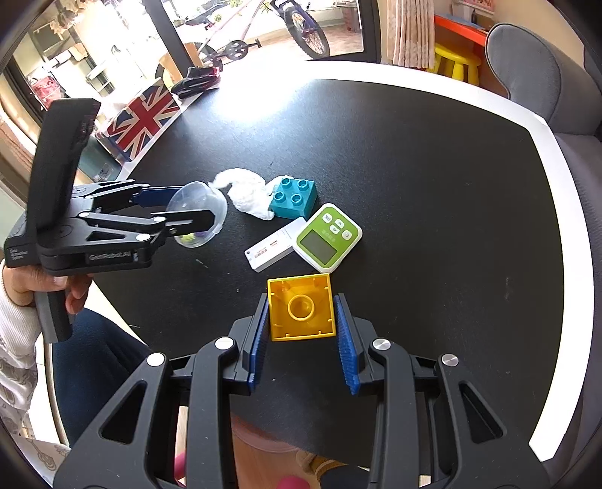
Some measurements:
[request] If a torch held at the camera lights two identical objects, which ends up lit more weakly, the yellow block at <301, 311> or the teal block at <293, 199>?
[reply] The teal block.
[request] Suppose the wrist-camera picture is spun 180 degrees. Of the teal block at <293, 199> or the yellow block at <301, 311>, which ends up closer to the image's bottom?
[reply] The teal block.
